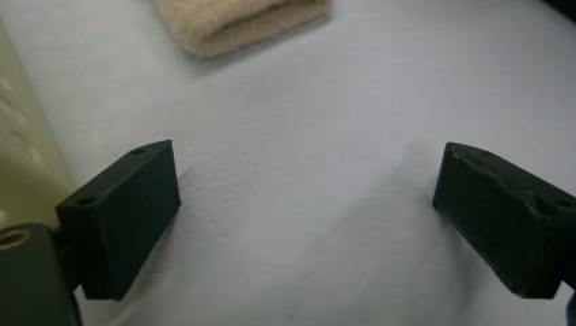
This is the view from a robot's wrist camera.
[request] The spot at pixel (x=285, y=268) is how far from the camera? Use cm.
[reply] 9.2 centimetres
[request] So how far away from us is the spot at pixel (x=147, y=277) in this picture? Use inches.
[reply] 3.5 inches
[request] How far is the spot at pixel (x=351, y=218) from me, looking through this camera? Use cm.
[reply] 10.0 centimetres
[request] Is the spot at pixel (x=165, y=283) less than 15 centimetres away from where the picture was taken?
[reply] Yes
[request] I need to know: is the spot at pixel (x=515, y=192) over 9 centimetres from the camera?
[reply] No
